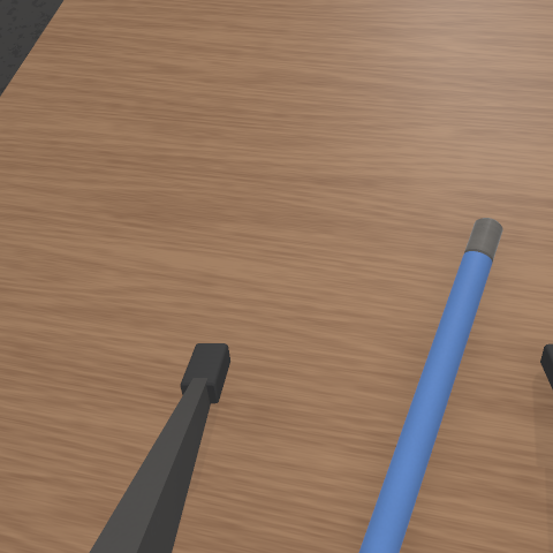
[request] what sideways move puts the gripper in line with the surface at (227,271)?
[reply] 5 centimetres left
[request] In the photo, does the pen at pixel (432,394) appear to the left of the hand?
[reply] no
[request] How far ahead of the fingertips, in the direction they point, is the surface at (227,271)?
[reply] 4 centimetres
[request] Can you tell me the distance from the gripper's fingers to the surface at (417,191)?
[reply] 7 centimetres
